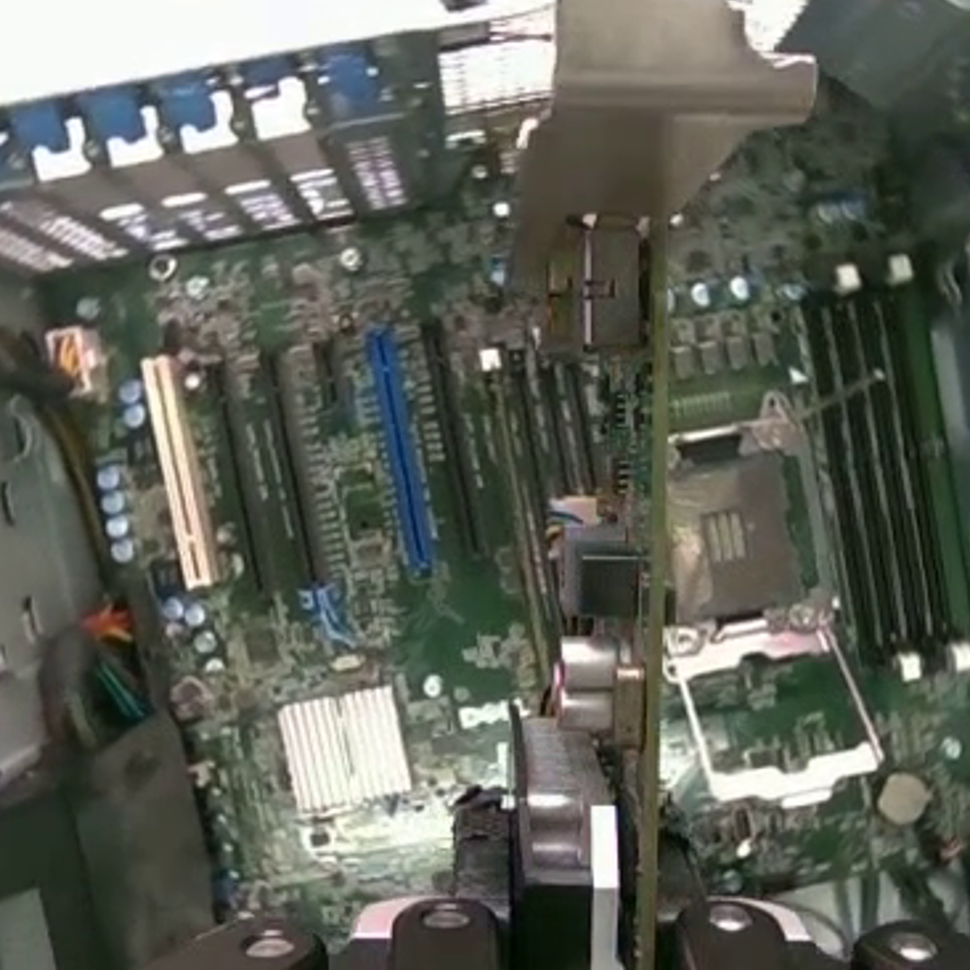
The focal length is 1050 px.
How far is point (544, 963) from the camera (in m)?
0.117
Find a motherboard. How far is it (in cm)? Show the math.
Position in the image: (351, 470)
Opposite edges: (131, 599), (945, 469)
Size in pixels = sqrt((945 - 131)^2 + (599 - 469)^2) = 824 px
Actual size ≈ 31.1 cm
Distance from the camera = focal length * actual size / size in pixels = 1050 * 31.1 / 824 = 39.6 cm
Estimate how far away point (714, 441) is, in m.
0.396
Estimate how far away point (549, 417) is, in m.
0.394
